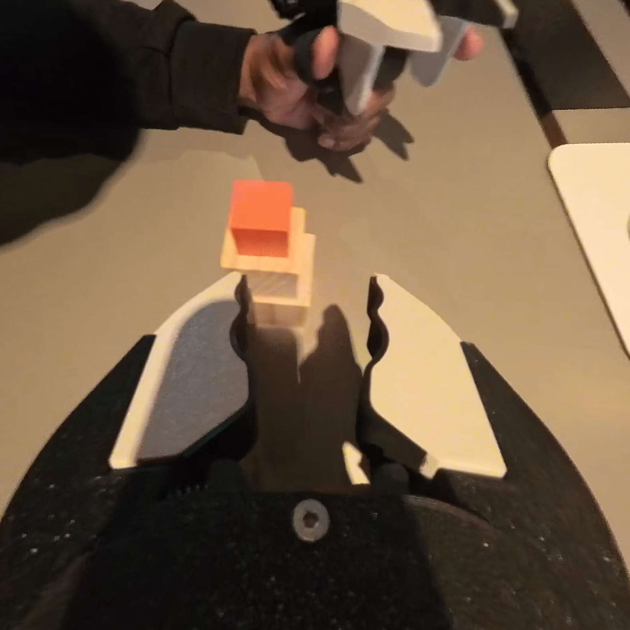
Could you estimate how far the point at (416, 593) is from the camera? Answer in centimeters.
Its depth is about 4.4 centimeters.

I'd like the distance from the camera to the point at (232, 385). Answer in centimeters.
It's 7.6 centimeters away.

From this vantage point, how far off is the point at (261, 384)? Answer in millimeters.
Looks like 225 millimeters.

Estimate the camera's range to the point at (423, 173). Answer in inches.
I'd estimate 11.4 inches.

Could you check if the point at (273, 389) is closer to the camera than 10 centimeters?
Nope.

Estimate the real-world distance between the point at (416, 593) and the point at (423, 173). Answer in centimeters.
Somewhere around 30.9 centimeters.

